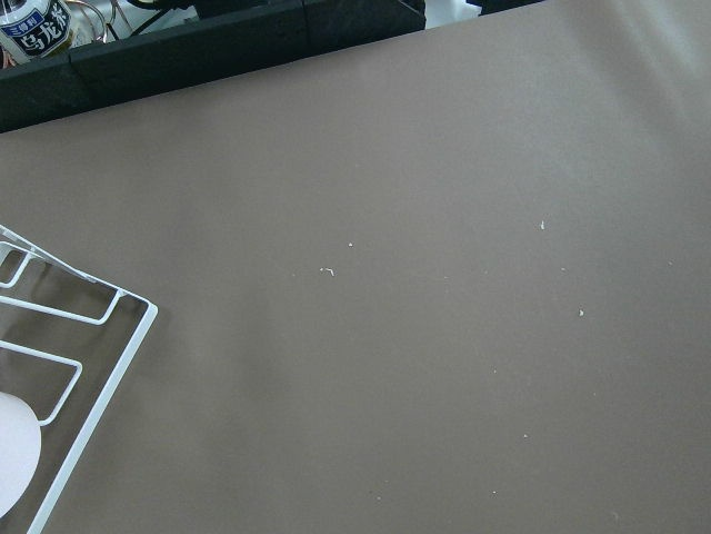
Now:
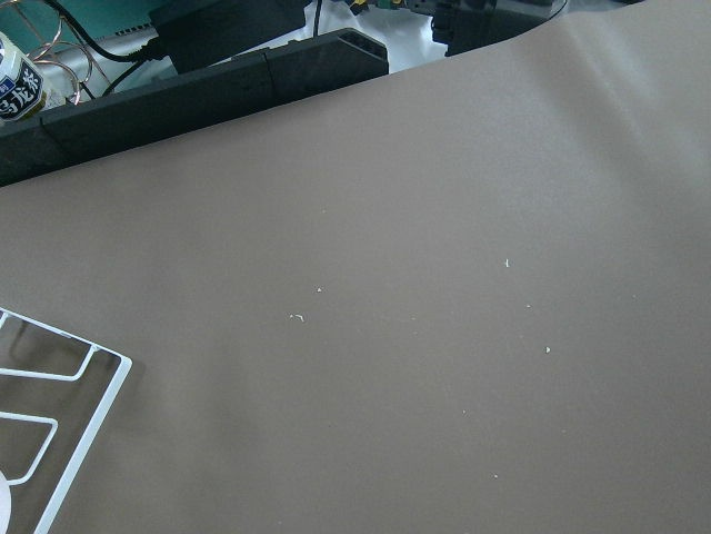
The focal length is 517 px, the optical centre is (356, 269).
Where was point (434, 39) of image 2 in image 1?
[468, 2]
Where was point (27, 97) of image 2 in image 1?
[54, 33]
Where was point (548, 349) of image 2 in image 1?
[582, 313]
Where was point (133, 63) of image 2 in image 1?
[158, 11]
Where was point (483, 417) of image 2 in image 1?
[514, 377]
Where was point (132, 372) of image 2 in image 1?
[158, 319]
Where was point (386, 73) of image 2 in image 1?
[422, 29]
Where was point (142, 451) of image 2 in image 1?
[169, 397]
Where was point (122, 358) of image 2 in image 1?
[149, 305]
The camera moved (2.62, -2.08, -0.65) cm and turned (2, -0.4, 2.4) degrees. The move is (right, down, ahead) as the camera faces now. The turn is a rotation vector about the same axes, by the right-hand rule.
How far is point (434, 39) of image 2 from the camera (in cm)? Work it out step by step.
In image 1: (468, 2)
Lens distortion: small
With the camera's turn undone = (468, 2) rotated by (-2, 0.4, -2.4) degrees = (459, 20)
Parallax in x = 459 - 434 = 25 px
Pixels from centre = 459 - 356 = 103 px
Depth = (focal length · move right - pixels from centre · move ahead) / parallax = (517 · 2.62 - 103 · (-0.65)) / 25 = (1354.54 - (-66.95)) / 25 = 1421.49 / 25 = 56.9 cm
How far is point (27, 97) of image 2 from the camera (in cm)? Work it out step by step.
In image 1: (54, 33)
Lens distortion: small
With the camera's turn undone = (54, 33) rotated by (-2, 0.4, -2.4) degrees = (54, 68)
Parallax in y = 68 - 97 = -29 px
Pixels from centre = 68 - 269 = -201 px
Depth = (focal length · move down - pixels from centre · move ahead) / parallax = (517 · (-2.08) - (-201) · (-0.65)) / (-29) = (-1075.36 - 130.65) / (-29) = -1206.01 / (-29) = 41.6 cm
